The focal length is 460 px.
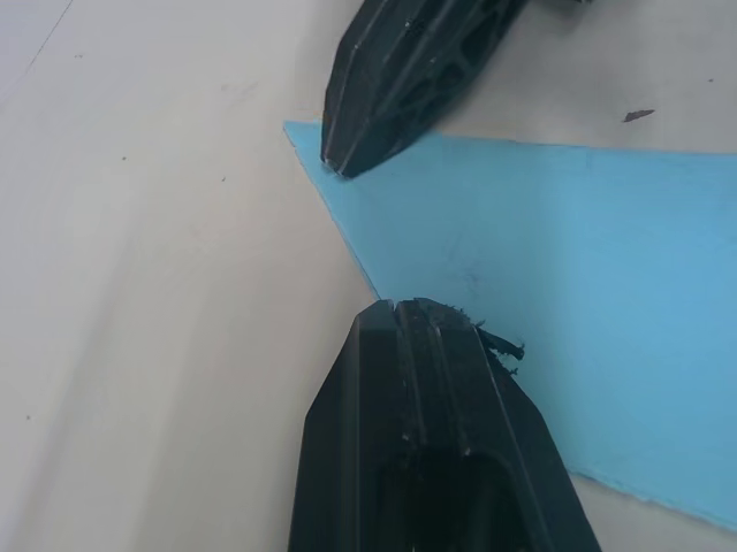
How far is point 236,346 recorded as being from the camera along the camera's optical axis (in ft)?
0.370

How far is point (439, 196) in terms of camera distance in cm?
11.5

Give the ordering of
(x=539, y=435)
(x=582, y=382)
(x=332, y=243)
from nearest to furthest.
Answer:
(x=539, y=435) < (x=582, y=382) < (x=332, y=243)

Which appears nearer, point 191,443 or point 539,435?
point 539,435

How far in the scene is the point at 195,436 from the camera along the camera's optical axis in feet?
0.341

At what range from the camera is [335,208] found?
0.391 ft

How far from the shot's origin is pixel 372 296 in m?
0.110

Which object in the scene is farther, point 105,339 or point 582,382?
point 105,339

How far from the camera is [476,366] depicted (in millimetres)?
65

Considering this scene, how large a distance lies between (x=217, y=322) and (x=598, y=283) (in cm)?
9.1

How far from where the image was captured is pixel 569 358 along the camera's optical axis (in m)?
0.090

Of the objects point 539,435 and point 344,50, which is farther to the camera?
point 344,50

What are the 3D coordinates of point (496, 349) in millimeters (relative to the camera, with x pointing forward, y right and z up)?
(93, 26, -15)

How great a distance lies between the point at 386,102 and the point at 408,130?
14 mm

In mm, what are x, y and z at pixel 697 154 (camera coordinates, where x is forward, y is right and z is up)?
(106, 78, 29)

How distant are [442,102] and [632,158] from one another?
1.90 inches

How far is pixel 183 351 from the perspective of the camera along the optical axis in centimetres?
11.6

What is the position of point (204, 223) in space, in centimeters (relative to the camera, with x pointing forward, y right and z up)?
(13.4, -4.9, 1.5)

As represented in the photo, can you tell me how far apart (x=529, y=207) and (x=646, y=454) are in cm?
5.7

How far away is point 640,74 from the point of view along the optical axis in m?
0.121

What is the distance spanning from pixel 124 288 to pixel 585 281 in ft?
0.402

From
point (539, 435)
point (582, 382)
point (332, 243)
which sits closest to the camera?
point (539, 435)
